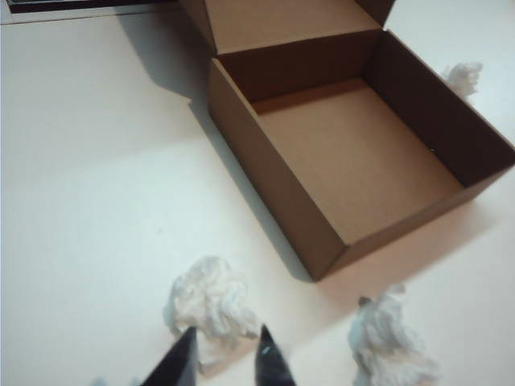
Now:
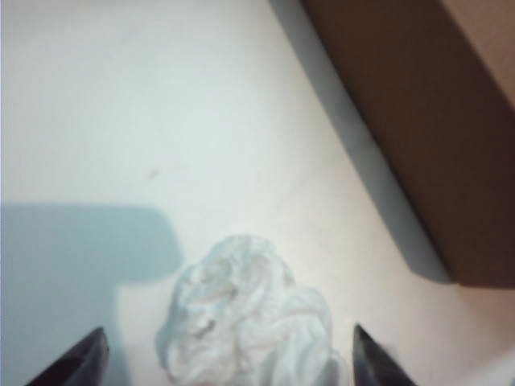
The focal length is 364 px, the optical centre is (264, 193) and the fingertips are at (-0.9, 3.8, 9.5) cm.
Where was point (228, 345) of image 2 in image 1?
[201, 298]
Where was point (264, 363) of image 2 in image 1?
[218, 302]
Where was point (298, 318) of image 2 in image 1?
[232, 282]
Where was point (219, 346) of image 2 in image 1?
[196, 299]
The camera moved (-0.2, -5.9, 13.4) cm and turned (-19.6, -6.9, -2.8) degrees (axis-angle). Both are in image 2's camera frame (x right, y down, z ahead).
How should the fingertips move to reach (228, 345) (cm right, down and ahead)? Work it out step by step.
Match in image 1: (201, 298)
Lens distortion: small
Without the rotation = (201, 298) rotated by (19.6, 6.9, 2.8) degrees = (245, 168)
Parallax in y = 168 - 345 = -177 px
Pixels from centre = 168 - 193 = -25 px
Depth = (focal length × move down - pixels from centre × move ahead) / parallax = (364 × (-5.9) - (-25) × 13.4) / (-177) = (-2147.6 - (-335)) / (-177) = -1812.6 / (-177) = 10.2 cm
Right of the camera = (x - centre x) × depth / focal length = (228 - 264) × 10.2 / 364 = -1.0 cm
Down from the camera = (y - centre y) × depth / focal length = (345 - 193) × 10.2 / 364 = 4.3 cm
From the fingertips = (right, down, depth) - fingertips = (-1.0, 4.3, 10.2) - (-0.9, 3.8, 9.5) = (-0.1, 0.5, 0.7) cm
Is that point where the fingertips would close? yes
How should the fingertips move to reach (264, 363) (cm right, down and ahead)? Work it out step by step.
Match in image 1: (218, 302)
Lens distortion: small
Without the rotation = (218, 302) rotated by (19.6, 6.9, 2.8) degrees = (261, 173)
Parallax in y = 173 - 363 = -190 px
Pixels from centre = 173 - 193 = -20 px
Depth = (focal length × move down - pixels from centre × move ahead) / parallax = (364 × (-5.9) - (-20) × 13.4) / (-190) = (-2147.6 - (-268)) / (-190) = -1879.6 / (-190) = 9.9 cm
Right of the camera = (x - centre x) × depth / focal length = (264 - 264) × 9.9 / 364 = 0.0 cm
Down from the camera = (y - centre y) × depth / focal length = (363 - 193) × 9.9 / 364 = 4.6 cm
From the fingertips = (right, down, depth) - fingertips = (0.0, 4.6, 9.9) - (-0.9, 3.8, 9.5) = (0.9, 0.8, 0.4) cm
Is that point where the fingertips would close? yes
